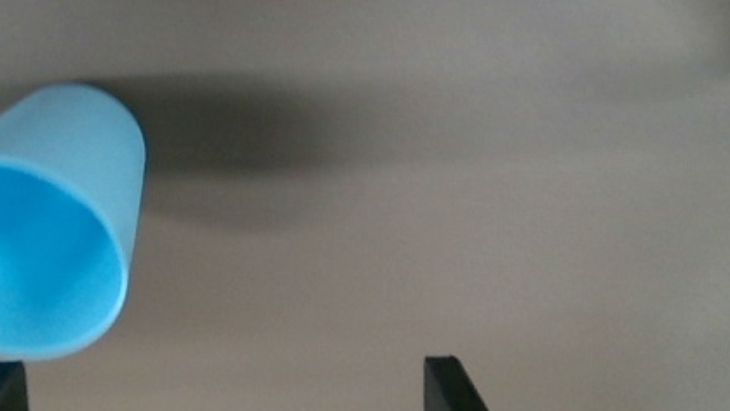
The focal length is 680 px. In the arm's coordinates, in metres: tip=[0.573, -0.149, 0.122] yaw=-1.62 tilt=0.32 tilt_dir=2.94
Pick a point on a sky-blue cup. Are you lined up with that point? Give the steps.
Sky-blue cup: pixel (7, 241)
Spot straight below the gripper: (257, 136)
Error right in the picture ≈ -0.093 m
Error up in the picture ≈ -0.024 m
Picture right, in the arm's axes = (cos(yaw), sin(yaw)) = (cos(-1.62), sin(-1.62)) = (-0.049, -0.999)
Picture up, in the arm's axes = (-sin(yaw), cos(yaw)) = (0.999, -0.049)
Move = error right · picture right + error up · picture up = -0.093 · (-0.049, -0.999) + (-0.024) · (0.999, -0.049) = (-0.019, 0.094) m
Target = tip + move = (0.573, -0.149) + (-0.019, 0.094) = (0.554, -0.055) m
Length of the move = √((-0.019)² + 0.094²) = 0.096 m
Lined up (within 0.02 m)? 0.096 ≥ 0.02, so no
